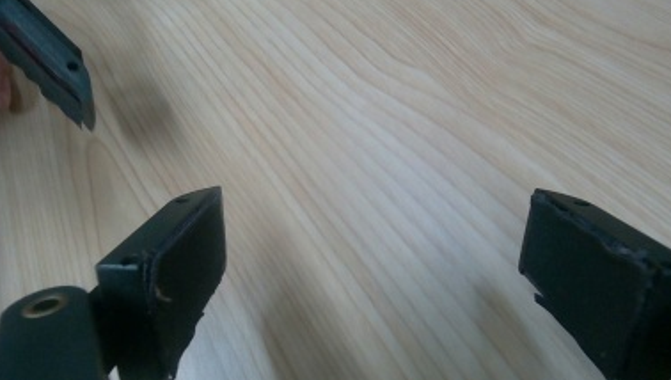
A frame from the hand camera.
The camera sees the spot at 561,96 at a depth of 15.0 centimeters.
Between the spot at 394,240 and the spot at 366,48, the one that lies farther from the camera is the spot at 366,48.
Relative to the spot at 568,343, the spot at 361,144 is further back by 4.3 centimeters.
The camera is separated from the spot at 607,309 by 6.8 centimeters.
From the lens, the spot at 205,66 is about 17.9 centimeters away.
